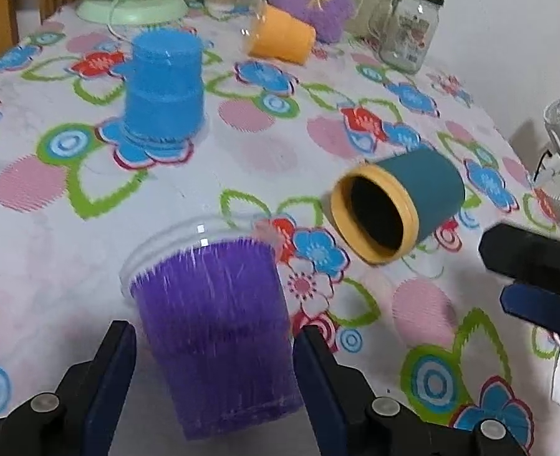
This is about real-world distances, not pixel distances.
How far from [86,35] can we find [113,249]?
0.363 meters

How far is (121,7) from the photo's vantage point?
45.2 cm

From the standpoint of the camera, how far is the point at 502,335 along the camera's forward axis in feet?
0.834

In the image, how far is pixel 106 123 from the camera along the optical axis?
0.961 feet

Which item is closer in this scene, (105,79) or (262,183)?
(262,183)

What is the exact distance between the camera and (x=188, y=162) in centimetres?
28.5

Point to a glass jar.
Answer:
[411, 29]

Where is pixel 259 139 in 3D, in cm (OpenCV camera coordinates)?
(-1.6, -7.6, 32.7)

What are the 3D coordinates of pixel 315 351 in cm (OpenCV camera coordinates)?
(1.0, 3.3, 9.8)

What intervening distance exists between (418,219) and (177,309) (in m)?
0.164

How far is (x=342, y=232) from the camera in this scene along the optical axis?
10.71 inches

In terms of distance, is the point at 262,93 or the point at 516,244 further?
the point at 262,93

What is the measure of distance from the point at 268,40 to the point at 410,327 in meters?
0.355

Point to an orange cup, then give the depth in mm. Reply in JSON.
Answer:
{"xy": [281, 35], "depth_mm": 421}

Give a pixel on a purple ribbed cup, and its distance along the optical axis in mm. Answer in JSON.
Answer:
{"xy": [217, 332], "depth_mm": 130}

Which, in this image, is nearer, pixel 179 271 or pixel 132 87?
pixel 179 271

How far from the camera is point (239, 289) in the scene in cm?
13.5

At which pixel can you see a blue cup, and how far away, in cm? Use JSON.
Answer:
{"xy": [164, 92], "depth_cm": 25.7}

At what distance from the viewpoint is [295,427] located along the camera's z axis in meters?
0.175

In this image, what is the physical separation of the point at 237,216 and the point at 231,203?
0.042 ft

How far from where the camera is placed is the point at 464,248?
30.6cm
